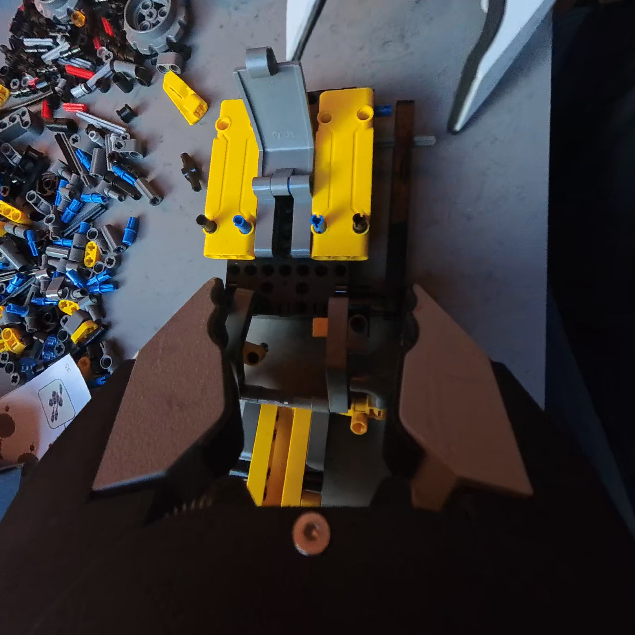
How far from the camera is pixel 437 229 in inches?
6.04

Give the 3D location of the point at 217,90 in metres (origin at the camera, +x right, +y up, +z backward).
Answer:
(-0.059, 0.133, -0.183)

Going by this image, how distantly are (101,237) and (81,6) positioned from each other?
156mm

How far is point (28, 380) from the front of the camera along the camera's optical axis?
0.180 metres

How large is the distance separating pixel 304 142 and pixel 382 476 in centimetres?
14.9

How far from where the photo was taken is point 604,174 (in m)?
0.174

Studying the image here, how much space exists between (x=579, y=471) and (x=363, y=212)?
101mm

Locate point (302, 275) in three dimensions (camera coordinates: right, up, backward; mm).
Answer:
(-7, 18, -136)

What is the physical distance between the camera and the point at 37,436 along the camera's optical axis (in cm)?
17.6

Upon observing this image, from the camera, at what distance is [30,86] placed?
0.202 meters

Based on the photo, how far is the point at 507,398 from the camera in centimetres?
7.8

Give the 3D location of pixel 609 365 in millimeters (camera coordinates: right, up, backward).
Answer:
(173, -28, -189)

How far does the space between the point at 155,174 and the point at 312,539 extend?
0.203 meters

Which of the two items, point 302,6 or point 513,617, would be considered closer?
point 513,617

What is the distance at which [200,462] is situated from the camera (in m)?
0.066

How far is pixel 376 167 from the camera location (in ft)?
0.521

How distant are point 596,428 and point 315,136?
9.30 inches

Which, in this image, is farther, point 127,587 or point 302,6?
point 302,6

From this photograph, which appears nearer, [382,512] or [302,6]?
[382,512]

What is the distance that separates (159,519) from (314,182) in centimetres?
12.1

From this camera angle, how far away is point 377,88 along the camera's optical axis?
16.5cm
